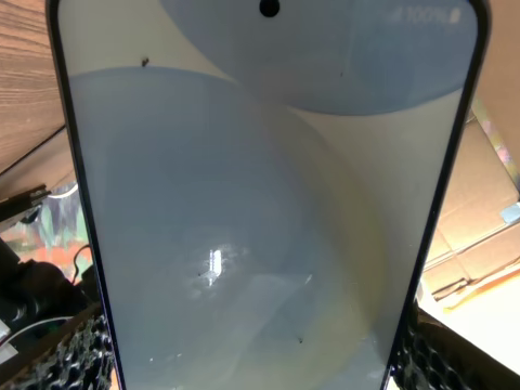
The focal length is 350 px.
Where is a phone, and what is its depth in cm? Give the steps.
Pixel: (267, 112)
Edges: (80, 195), (442, 195)
Apparent size = 442 - 80 = 362 px
Actual size ≈ 7.5 cm
Distance = focal length × actual size / apparent size = 350 × 7.5 / 362 = 7.3 cm
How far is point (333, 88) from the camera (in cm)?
6.5
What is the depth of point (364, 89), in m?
0.065
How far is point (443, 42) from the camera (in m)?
0.061
